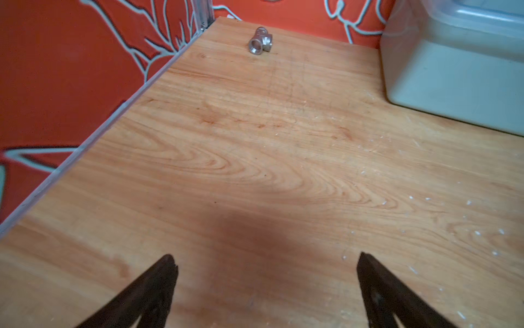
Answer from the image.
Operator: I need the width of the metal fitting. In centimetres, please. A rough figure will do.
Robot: 4 cm.
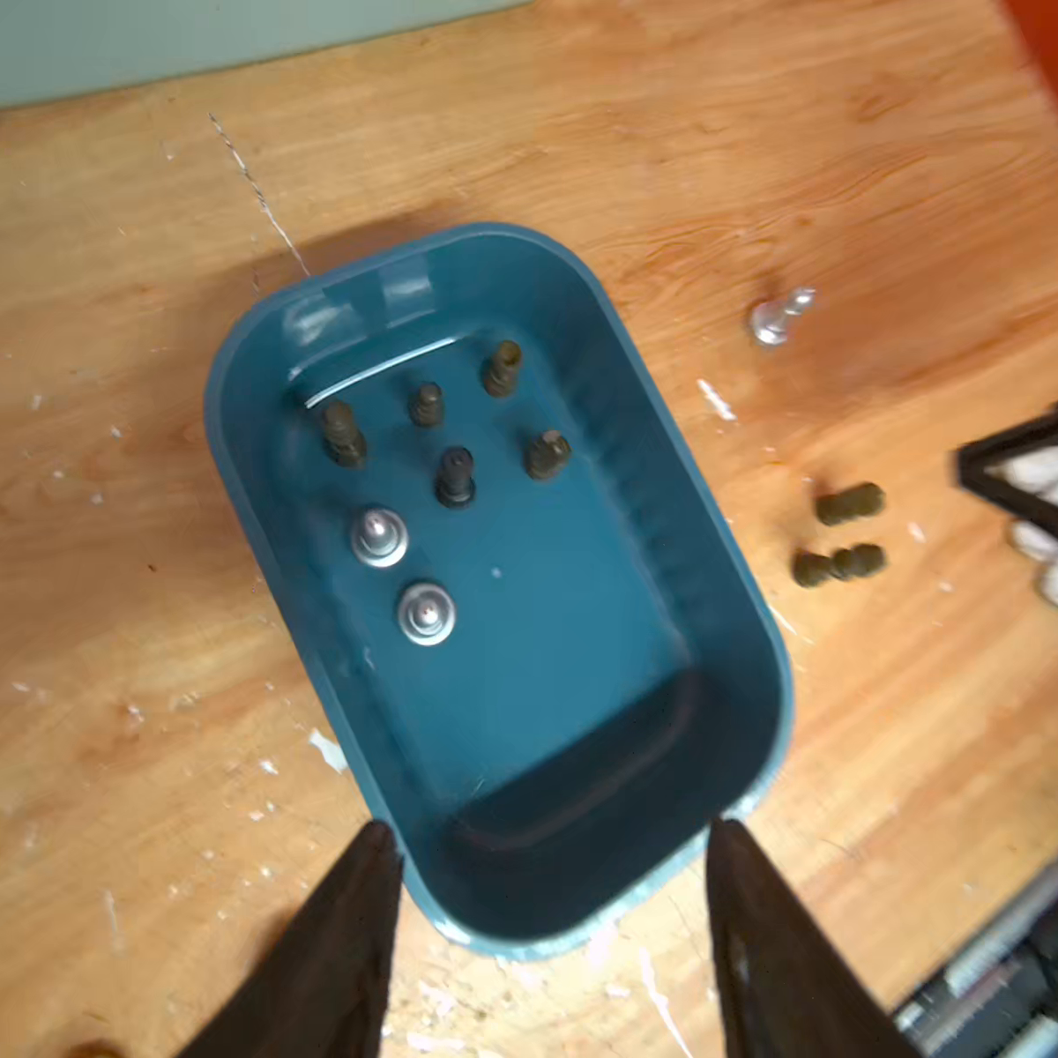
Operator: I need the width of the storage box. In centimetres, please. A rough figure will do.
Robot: 17 cm.
